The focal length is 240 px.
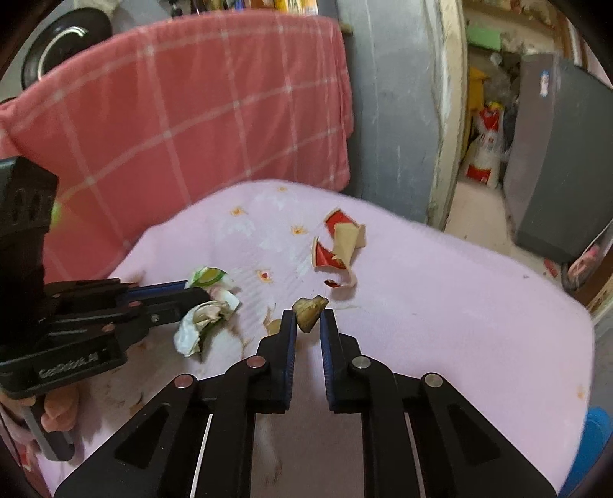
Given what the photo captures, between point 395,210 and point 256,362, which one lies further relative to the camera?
point 395,210

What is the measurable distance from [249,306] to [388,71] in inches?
21.32

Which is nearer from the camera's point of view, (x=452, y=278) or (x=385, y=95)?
(x=452, y=278)

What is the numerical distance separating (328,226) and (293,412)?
0.140 m

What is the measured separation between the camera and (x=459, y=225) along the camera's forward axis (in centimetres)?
86.3

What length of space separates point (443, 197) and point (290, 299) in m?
0.550

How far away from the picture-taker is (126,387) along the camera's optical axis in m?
0.107

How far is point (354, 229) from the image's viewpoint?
0.160 m

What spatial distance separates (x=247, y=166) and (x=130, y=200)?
0.571 feet

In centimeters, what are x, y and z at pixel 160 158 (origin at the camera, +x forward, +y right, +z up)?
(21.6, -16.3, 11.1)

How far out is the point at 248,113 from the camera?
27.4cm

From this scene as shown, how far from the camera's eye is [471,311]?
4.75 inches

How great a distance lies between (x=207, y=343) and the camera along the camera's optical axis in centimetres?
12.9

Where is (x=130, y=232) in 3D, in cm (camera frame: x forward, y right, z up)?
(23.0, -21.4, 2.8)

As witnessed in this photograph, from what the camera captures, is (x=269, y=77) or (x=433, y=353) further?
(x=269, y=77)

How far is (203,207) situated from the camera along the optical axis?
244 mm

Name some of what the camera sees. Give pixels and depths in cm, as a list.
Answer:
- torn red-and-tan carton [339, 245]: 15.7 cm
- pink checked blanket [199, 115]: 22.4 cm
- wrapper [203, 314]: 12.3 cm
- small brown scrap [308, 308]: 11.8 cm

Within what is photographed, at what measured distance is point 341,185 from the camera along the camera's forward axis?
0.534 metres
